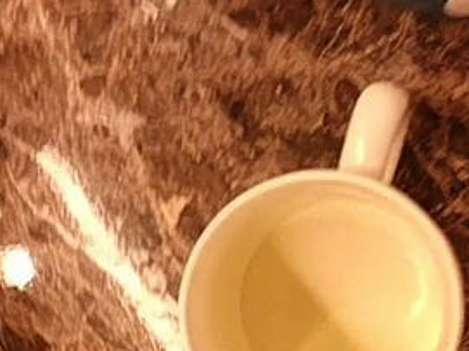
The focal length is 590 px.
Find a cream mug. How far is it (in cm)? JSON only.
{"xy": [315, 236], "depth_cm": 20.0}
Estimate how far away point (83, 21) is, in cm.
31.4
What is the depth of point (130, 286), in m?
0.28
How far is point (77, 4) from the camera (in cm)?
31.8
